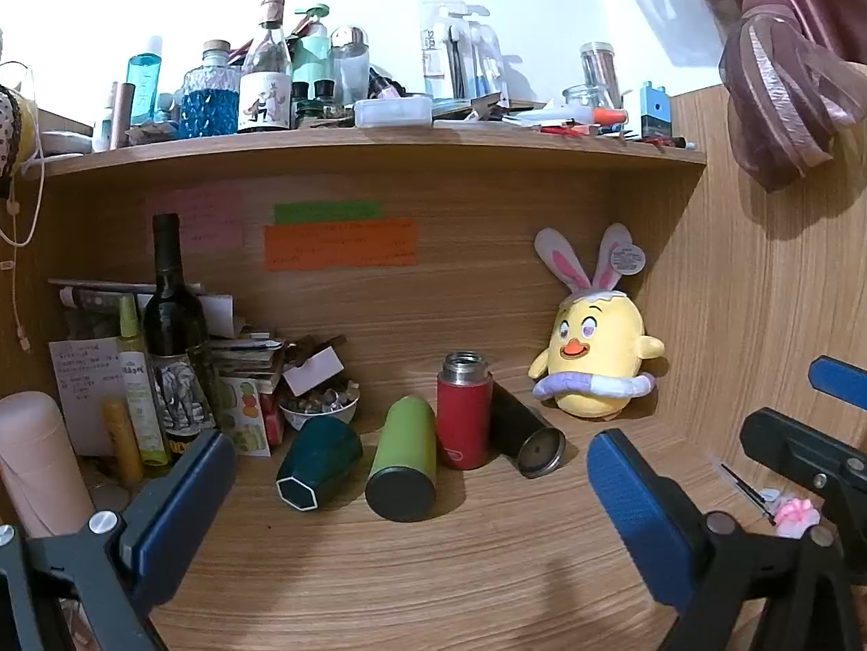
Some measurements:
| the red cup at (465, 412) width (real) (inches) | 2.3 |
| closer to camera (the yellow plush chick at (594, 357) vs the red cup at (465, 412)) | red cup |
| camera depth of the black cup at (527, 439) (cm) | 41.7 |
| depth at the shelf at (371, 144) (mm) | 341 |
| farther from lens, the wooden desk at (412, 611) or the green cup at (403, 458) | green cup |
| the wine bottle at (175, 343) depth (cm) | 36.2 |
